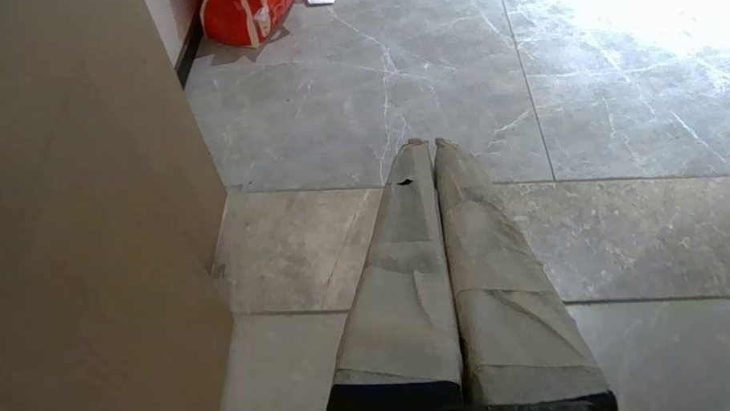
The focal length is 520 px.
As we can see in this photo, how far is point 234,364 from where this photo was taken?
0.779 meters

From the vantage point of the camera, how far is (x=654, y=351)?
0.752 m

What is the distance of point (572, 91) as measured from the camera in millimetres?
1096

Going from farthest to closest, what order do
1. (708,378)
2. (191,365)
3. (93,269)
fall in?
(708,378), (191,365), (93,269)

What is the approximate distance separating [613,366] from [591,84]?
62.6cm

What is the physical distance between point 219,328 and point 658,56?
3.561ft

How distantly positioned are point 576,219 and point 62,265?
2.523 feet

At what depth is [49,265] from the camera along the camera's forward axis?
395mm

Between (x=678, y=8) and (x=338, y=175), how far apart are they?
0.980m

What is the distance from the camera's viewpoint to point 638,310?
2.594 feet

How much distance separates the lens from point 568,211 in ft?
2.984

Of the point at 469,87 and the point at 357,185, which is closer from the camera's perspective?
the point at 357,185

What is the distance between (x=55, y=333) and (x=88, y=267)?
0.063 metres

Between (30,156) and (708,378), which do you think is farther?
(708,378)

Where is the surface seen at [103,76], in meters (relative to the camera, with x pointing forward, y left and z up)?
(0.492, 0.243, 0.120)

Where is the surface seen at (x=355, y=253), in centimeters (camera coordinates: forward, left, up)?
(87.9, 1.5, -8.0)

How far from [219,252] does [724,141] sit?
38.12 inches

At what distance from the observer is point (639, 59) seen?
115.2 centimetres

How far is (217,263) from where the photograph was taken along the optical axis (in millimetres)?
882

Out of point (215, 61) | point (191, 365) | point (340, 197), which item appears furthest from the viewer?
point (215, 61)

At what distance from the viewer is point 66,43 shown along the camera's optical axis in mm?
430

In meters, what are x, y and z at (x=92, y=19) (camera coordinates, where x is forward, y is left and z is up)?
(0.477, 0.247, 0.168)

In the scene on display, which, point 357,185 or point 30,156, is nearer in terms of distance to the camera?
point 30,156
